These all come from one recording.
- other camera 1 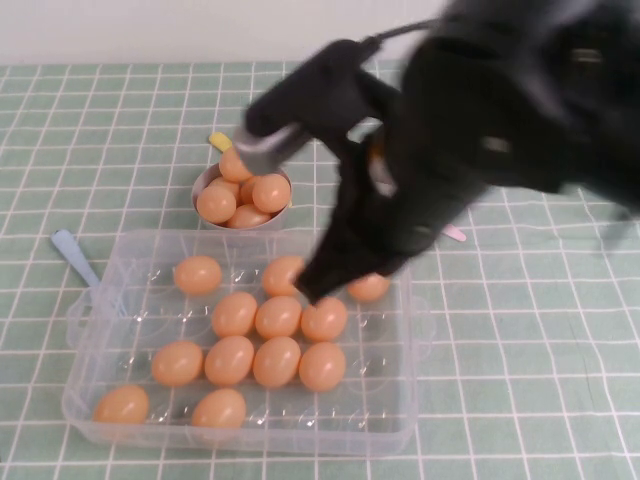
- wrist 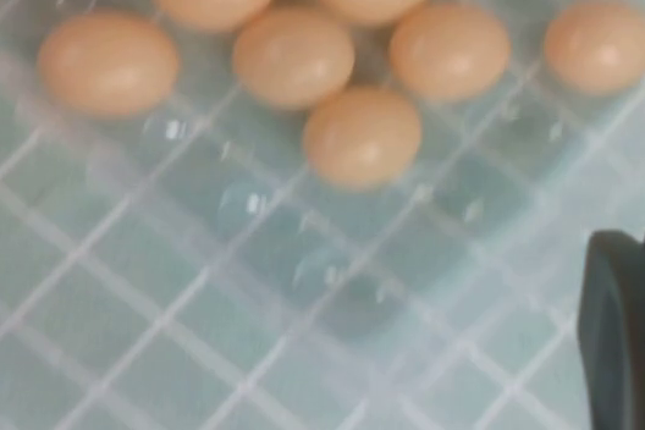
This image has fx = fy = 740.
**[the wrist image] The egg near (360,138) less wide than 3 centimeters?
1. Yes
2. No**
2

